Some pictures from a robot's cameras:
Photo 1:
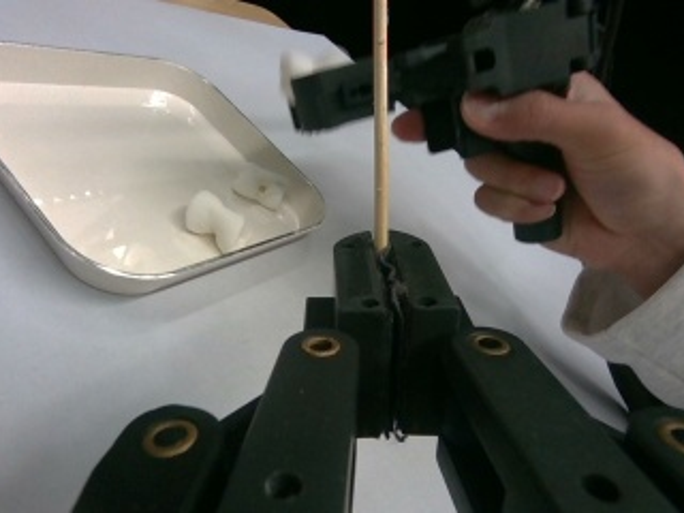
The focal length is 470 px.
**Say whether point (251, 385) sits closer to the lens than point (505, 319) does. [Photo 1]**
Yes.

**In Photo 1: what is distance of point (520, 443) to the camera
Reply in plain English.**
The camera is separated from point (520, 443) by 5.3 centimeters.

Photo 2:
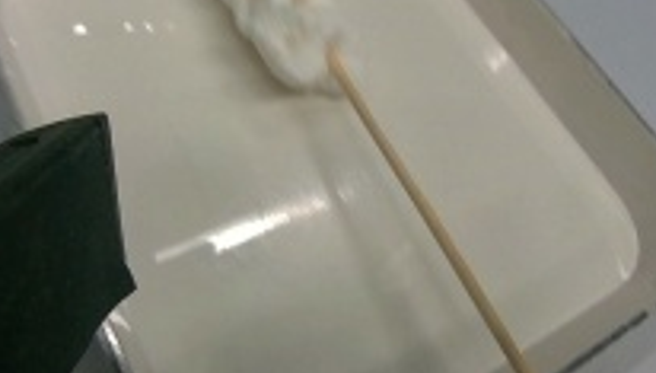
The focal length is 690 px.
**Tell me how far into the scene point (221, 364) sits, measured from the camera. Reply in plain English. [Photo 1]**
The z-distance from the camera to point (221, 364) is 18.0 centimeters.

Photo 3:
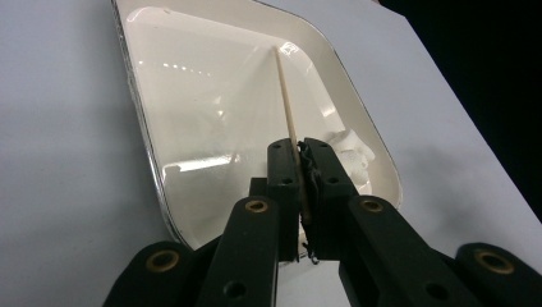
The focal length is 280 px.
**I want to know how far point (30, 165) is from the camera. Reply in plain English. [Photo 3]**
The depth of point (30, 165) is 8.8 centimeters.

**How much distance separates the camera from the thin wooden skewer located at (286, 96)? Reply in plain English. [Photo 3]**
From where the picture was taken, the thin wooden skewer located at (286, 96) is about 16.8 centimeters away.

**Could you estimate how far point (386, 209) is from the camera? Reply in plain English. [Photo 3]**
The photo places point (386, 209) at a depth of 7.0 centimeters.

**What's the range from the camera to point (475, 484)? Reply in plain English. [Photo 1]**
The camera sees point (475, 484) at a depth of 6.8 centimeters.

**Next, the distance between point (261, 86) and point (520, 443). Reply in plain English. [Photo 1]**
Taking depth into account, point (261, 86) and point (520, 443) are 38.4 centimeters apart.

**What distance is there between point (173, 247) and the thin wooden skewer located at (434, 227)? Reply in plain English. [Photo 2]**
Measured point to point, point (173, 247) and the thin wooden skewer located at (434, 227) are 5.8 centimeters apart.

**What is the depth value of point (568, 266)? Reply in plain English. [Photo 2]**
The camera sees point (568, 266) at a depth of 17.2 centimeters.

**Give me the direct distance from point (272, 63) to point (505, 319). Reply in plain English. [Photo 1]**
Point (505, 319) lies at a distance from point (272, 63) of about 31.3 centimeters.

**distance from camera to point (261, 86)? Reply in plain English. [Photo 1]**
From the lens, point (261, 86) is about 38.9 centimeters away.

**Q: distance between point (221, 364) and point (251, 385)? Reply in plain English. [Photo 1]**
The direct distance between point (221, 364) and point (251, 385) works out to 1.4 centimeters.

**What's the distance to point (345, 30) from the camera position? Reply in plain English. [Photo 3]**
Measured from the camera, point (345, 30) is 29.6 centimeters away.

